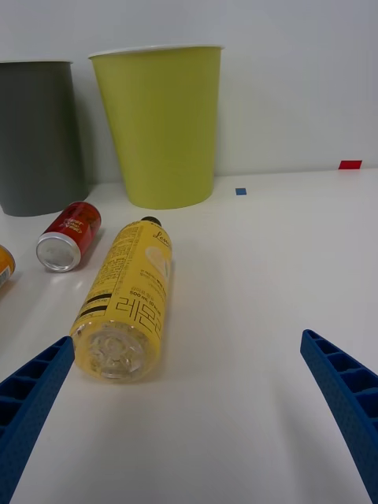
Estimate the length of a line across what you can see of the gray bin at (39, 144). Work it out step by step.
True span ≈ 23.5 cm
Edge pixels: (44, 61), (44, 213)
Apparent span = 213 - 61 = 152 px
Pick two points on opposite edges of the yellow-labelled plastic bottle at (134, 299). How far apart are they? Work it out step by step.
True span ≈ 5.9 cm
Edge pixels: (88, 293), (164, 304)
Apparent span = √((164 - 88)² + (304 - 293)²) = 77 px
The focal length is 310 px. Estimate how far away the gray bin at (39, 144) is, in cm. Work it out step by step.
Distance = focal length × true span / apparent span = 310 × 23.5 / 152 = 47.9 cm
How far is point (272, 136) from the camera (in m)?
0.622
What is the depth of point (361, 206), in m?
0.481
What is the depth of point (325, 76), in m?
0.561
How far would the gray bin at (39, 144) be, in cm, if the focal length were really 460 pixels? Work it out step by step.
Distance = focal length × true span / apparent span = 460 × 23.5 / 152 = 71.1 cm
